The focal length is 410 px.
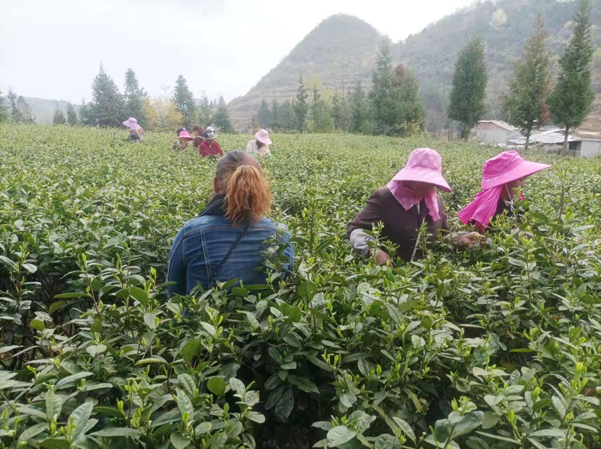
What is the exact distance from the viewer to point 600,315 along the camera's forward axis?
1.60 m

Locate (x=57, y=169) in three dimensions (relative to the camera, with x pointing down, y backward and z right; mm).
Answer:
(-732, -5422, -3215)

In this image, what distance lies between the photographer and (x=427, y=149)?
2947mm

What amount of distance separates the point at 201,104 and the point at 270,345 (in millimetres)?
53301

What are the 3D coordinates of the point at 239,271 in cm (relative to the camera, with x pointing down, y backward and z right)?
(24, -212, -32)

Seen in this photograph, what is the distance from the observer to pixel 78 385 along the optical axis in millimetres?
1123

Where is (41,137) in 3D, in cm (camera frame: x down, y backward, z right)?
(-235, -1102, -697)

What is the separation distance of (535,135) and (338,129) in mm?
28603

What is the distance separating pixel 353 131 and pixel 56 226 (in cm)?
4298

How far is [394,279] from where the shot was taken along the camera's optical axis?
1.73 metres

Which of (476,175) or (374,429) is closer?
(374,429)

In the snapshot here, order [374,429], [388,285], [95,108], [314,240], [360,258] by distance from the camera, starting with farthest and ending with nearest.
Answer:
[95,108], [360,258], [314,240], [388,285], [374,429]

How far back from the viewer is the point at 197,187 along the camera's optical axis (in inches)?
172

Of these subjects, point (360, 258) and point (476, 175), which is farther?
point (476, 175)

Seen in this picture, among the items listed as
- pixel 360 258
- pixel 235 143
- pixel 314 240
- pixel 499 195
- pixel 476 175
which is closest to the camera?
pixel 314 240

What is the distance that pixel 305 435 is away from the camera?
201 centimetres

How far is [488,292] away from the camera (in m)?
1.77

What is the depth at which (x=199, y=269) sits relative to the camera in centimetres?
218

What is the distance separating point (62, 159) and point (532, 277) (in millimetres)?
7119

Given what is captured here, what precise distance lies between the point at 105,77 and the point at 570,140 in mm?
52134

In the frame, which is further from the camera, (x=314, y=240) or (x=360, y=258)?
(x=360, y=258)

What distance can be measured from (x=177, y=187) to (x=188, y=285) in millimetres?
2281

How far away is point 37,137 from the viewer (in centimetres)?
1095
